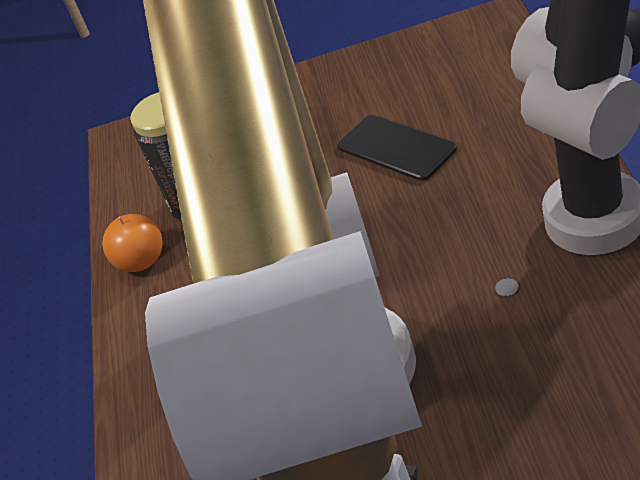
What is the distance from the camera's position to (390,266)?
3.944ft

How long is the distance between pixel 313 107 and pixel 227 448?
100.1 centimetres

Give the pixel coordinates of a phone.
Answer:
(397, 147)

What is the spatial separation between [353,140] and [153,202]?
264 millimetres

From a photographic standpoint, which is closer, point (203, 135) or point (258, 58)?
point (203, 135)

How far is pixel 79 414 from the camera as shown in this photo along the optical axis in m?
2.09

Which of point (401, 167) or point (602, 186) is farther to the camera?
point (401, 167)

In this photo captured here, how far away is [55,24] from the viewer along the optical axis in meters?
3.23

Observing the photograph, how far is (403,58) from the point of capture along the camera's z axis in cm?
147.7

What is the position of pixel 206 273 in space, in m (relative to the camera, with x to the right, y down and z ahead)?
(-0.054, 0.016, 0.529)

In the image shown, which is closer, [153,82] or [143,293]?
[143,293]

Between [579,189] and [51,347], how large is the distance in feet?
4.66

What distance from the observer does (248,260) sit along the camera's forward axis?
51.7cm

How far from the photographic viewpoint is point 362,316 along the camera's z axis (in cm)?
47.6

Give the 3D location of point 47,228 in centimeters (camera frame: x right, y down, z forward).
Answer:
(-62.6, -2.6, 253.3)

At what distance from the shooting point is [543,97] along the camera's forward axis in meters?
1.05

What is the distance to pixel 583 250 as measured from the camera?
3.721 ft

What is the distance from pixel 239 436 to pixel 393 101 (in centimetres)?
97.7
